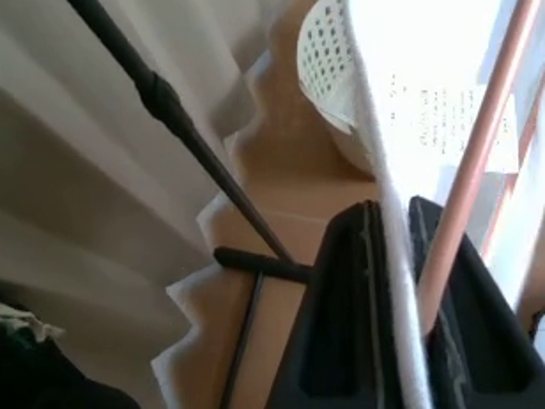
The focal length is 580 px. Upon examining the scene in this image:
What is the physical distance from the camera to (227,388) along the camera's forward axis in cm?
128.0

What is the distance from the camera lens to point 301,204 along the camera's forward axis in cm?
140.4

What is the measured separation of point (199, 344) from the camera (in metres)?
1.338

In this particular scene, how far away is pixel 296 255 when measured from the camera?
135.9cm

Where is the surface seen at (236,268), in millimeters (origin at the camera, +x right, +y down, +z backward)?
(-81, 152, -1377)

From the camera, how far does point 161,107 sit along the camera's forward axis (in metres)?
0.614

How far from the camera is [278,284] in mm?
1335

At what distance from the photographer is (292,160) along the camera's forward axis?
4.761 feet

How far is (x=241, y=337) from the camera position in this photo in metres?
1.313

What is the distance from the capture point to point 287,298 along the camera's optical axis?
1.313 m
